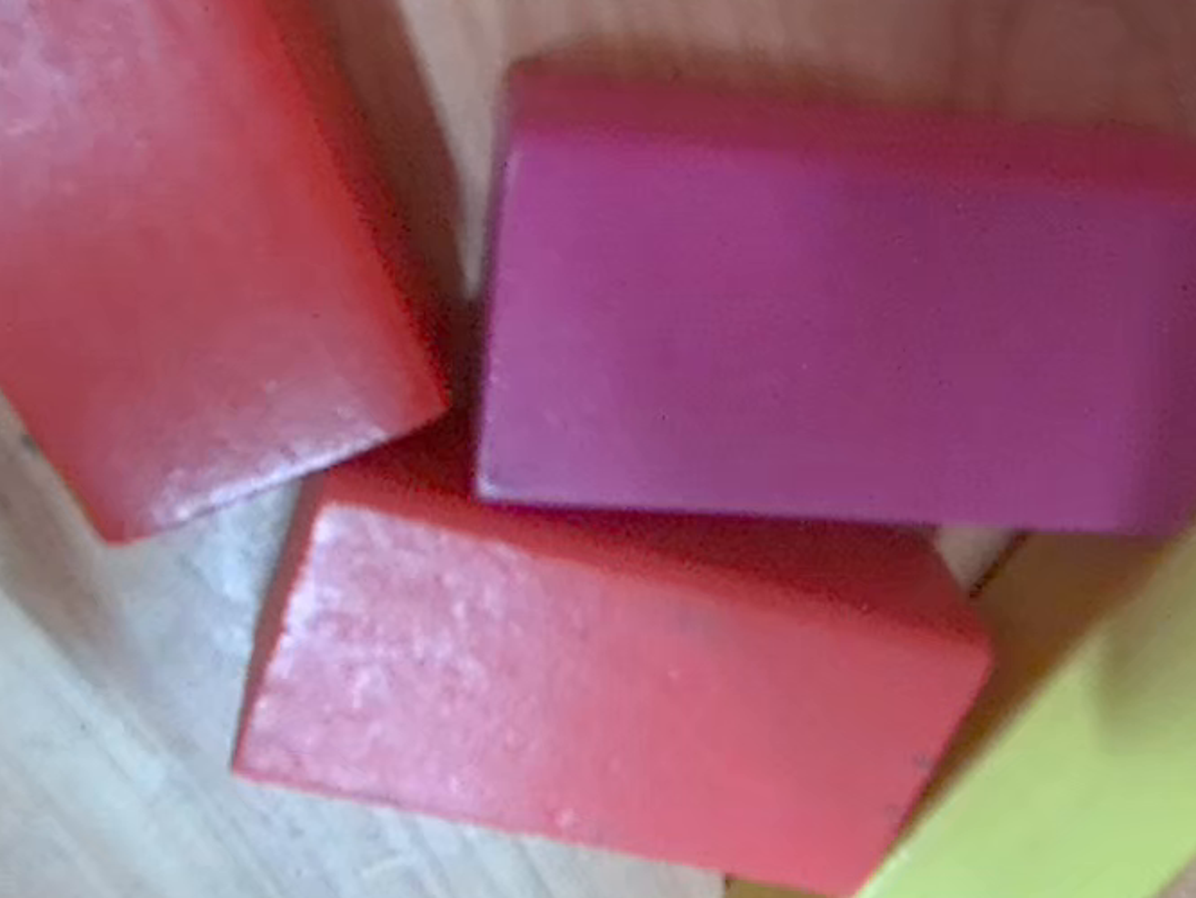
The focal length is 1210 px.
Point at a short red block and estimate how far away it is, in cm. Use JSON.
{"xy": [606, 715], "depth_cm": 10.3}
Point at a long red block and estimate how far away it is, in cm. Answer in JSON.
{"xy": [13, 6], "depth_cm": 7.6}
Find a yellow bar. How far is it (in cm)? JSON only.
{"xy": [1189, 715], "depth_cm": 11.2}
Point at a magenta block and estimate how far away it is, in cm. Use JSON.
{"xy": [848, 302], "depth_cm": 9.1}
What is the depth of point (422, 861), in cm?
12.7
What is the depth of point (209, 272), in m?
0.085
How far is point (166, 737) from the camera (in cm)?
11.7
